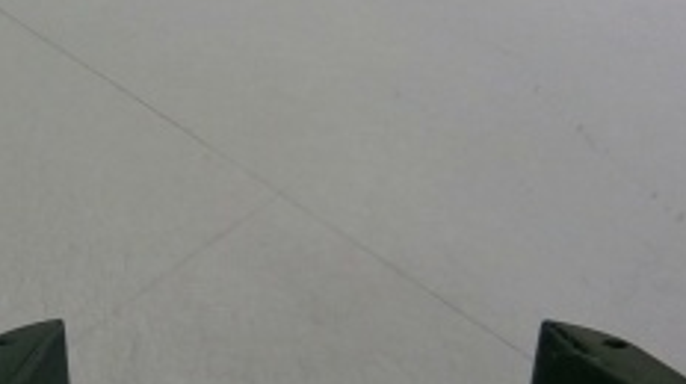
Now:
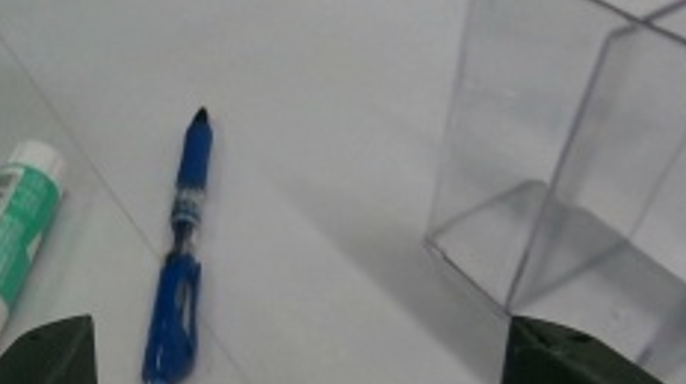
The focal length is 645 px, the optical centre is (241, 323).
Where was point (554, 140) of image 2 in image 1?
out of view
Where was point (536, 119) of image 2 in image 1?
out of view
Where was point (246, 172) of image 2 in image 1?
out of view
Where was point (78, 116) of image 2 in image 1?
out of view
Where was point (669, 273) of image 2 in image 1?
out of view
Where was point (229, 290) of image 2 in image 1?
out of view
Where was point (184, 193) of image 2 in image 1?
out of view
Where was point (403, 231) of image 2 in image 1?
out of view
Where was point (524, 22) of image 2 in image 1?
out of view
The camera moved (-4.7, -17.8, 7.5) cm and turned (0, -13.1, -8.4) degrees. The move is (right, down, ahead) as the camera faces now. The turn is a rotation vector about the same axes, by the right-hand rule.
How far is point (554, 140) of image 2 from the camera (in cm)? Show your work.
Match in image 1: out of view, so can't triangulate
Depth by eye ≈ 15.7 cm
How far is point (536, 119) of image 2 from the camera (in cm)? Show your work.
Match in image 1: out of view, so can't triangulate
Depth by eye ≈ 15.9 cm
